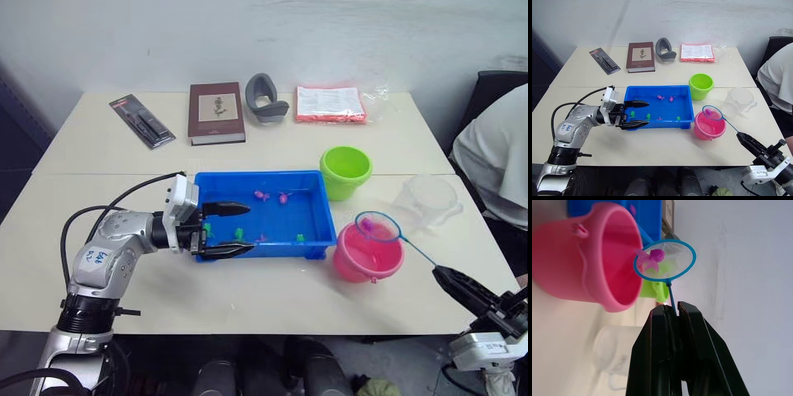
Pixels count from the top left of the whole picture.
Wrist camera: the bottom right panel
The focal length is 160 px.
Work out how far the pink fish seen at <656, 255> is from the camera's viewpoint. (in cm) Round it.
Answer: roughly 19 cm
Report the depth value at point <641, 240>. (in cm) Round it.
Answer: roughly 22 cm
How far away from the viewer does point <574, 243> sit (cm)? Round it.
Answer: roughly 14 cm
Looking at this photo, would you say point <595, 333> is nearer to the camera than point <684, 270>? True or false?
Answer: false
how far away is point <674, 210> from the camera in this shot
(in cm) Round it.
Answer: roughly 79 cm
